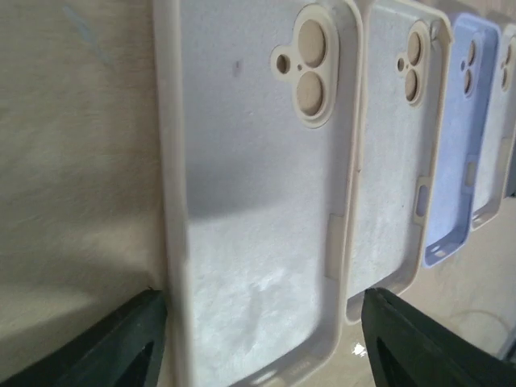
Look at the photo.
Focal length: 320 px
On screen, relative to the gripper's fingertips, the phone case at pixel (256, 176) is higher.
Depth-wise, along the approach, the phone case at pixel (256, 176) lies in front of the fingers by 3.4 centimeters.
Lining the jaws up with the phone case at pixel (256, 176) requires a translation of 0.2 centimeters to the left and 2.8 centimeters up.
